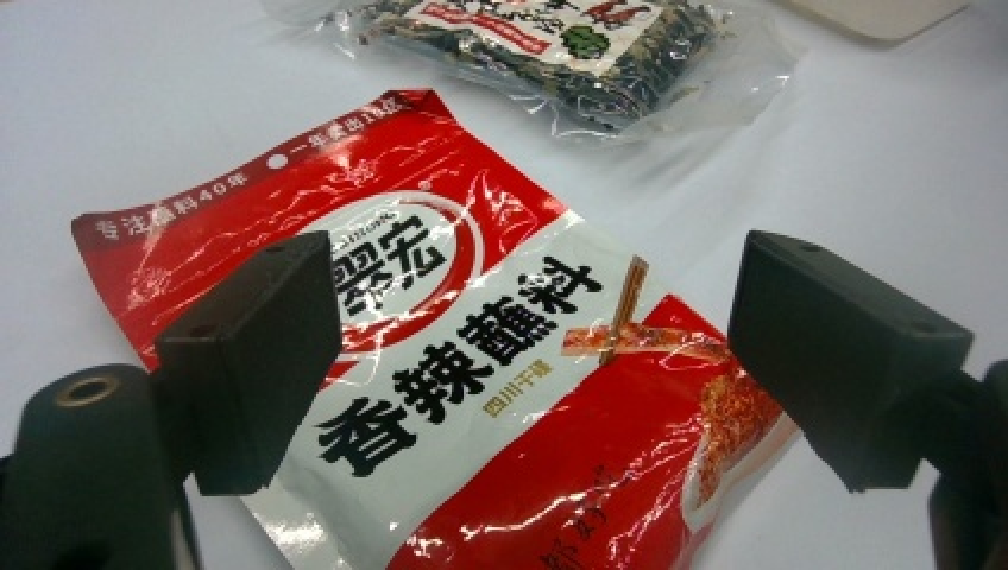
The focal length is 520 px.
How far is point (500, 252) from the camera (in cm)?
20.1
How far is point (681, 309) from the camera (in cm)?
17.7
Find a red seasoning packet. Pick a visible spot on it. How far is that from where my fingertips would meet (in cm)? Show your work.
Where the fingertips would meet: pixel (527, 263), depth ≈ 10.8 cm
Red seasoning packet: pixel (540, 421), depth ≈ 14.7 cm
Forward = object depth - fingertip depth = 14.7 - 10.8 = 3.9 cm
Right of the fingertips ≈ 0.6 cm
Down from the fingertips ≈ 4.4 cm
Straight-line distance = √(forward² + right² + down²) = √(3.9² + 0.6² + 4.4²) = 5.9 cm
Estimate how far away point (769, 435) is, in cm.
14.9
